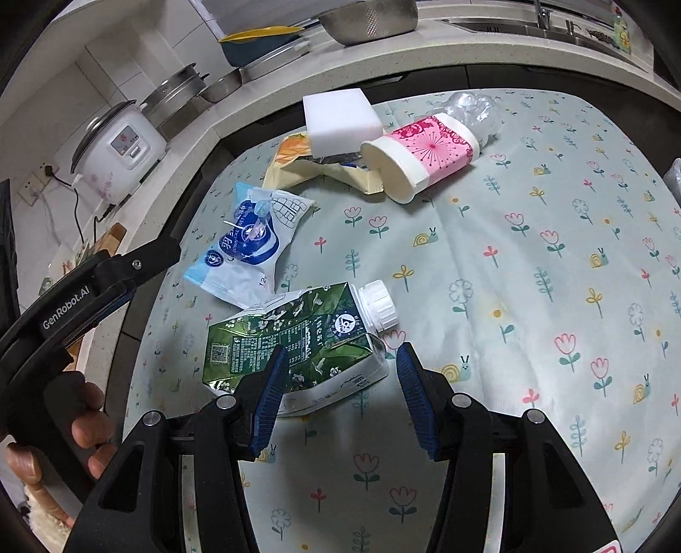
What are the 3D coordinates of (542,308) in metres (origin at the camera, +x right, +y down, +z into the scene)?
(0.121, 0.013, 0.126)

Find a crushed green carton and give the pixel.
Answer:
(290, 345)

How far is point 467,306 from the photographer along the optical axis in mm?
148

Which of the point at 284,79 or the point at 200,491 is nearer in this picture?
the point at 200,491

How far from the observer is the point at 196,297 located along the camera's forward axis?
0.266 m

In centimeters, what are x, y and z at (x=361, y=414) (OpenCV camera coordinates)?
(1.2, 7.5, 14.2)

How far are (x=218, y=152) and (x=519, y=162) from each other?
20.98 inches

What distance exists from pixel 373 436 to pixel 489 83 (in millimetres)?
524

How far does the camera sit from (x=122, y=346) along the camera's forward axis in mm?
265

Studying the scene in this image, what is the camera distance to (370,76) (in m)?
0.331

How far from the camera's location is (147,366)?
0.250 m

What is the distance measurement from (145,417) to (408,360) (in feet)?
0.331

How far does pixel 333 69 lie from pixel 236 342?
16.94 inches

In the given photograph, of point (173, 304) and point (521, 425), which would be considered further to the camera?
point (173, 304)

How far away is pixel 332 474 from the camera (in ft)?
0.424

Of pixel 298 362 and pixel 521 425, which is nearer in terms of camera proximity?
pixel 521 425

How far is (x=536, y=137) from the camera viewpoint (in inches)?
7.32

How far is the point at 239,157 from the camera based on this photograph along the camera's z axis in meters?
0.436
